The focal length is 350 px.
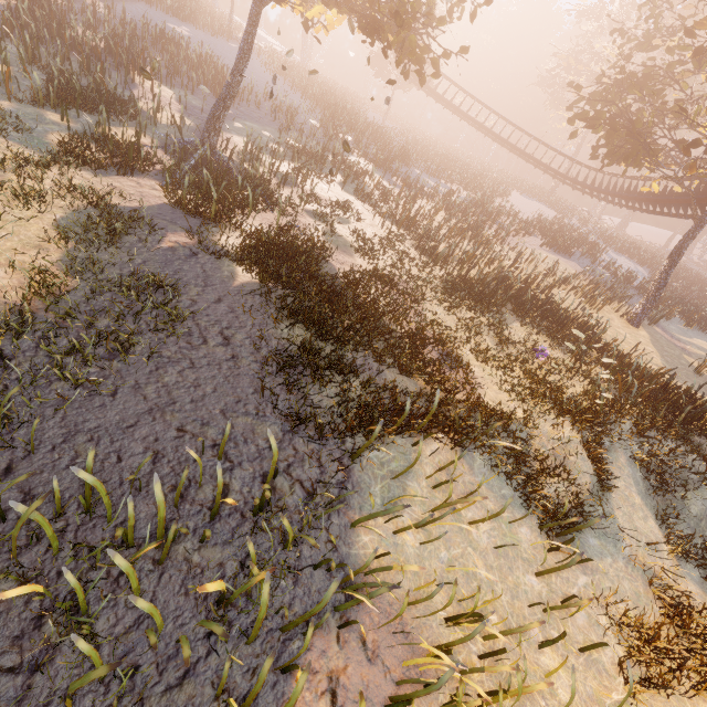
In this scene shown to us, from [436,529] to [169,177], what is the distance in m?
13.1

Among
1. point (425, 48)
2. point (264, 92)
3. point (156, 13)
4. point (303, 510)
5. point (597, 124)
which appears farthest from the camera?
point (156, 13)

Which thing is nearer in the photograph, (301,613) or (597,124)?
(301,613)

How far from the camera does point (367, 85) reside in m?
63.8

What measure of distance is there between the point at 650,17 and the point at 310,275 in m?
20.2

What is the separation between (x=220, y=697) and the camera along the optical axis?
11.5 ft

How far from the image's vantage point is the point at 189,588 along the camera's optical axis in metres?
4.07

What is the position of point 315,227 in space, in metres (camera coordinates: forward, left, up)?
(13.27, 1.43, 4.75)

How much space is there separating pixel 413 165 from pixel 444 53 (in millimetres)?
19343

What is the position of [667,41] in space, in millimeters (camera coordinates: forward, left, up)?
(17125, -15225, 15118)

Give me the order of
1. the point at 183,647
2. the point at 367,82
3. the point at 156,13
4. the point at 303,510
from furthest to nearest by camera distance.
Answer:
the point at 367,82, the point at 156,13, the point at 303,510, the point at 183,647

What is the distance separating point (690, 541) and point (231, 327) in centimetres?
1237

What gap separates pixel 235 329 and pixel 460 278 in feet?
36.1

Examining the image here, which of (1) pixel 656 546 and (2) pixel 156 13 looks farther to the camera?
(2) pixel 156 13

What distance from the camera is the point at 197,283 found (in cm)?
854

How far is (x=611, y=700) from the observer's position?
224 inches

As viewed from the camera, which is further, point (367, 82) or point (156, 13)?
point (367, 82)

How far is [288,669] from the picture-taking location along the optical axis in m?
3.75

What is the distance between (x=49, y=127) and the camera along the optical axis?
11.2 metres

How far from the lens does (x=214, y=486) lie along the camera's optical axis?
506 cm

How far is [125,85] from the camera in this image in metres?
15.5

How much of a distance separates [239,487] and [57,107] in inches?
601

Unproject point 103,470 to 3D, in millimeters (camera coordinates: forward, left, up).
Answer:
(4691, 3321, -1547)
